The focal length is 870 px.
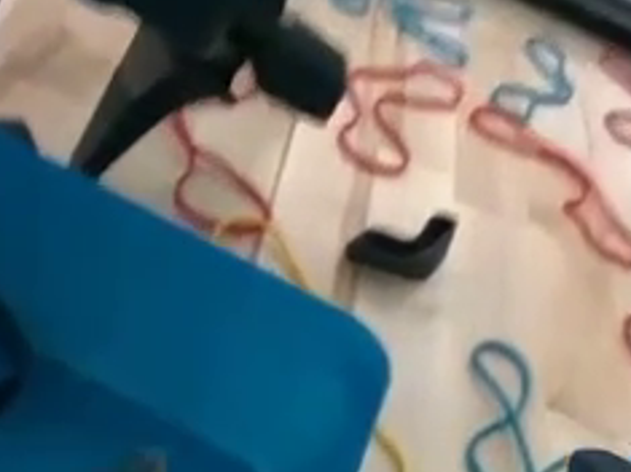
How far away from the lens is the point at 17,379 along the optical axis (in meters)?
0.263

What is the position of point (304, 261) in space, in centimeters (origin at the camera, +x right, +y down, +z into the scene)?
(-0.5, 1.2, 38.7)

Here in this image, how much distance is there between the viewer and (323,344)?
25.3cm

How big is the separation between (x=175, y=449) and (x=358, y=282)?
0.462 feet

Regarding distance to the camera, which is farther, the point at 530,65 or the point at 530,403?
the point at 530,65

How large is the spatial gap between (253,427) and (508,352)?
162 mm

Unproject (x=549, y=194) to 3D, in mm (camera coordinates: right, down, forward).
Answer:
(138, -23, 528)

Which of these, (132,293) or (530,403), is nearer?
(132,293)

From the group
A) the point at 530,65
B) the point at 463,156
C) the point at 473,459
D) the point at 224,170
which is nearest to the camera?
the point at 473,459

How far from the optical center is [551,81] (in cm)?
65.2

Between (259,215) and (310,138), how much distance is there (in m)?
0.084

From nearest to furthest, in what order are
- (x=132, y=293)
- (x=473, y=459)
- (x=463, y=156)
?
1. (x=132, y=293)
2. (x=473, y=459)
3. (x=463, y=156)

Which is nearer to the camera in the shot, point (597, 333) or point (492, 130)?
point (597, 333)

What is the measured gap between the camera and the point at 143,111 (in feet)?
0.971

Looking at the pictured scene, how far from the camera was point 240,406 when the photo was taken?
0.894ft

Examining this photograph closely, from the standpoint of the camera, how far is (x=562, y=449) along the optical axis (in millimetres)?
360

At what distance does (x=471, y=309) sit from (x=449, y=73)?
0.233 meters

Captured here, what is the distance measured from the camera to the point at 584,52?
2.348ft

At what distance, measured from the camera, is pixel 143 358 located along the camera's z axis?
0.902 feet

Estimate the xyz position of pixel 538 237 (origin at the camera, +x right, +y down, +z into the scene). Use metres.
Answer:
(0.122, 0.002, 0.485)

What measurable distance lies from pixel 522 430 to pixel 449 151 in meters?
0.205

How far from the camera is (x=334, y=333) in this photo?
9.87 inches

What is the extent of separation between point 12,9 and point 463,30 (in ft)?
1.103
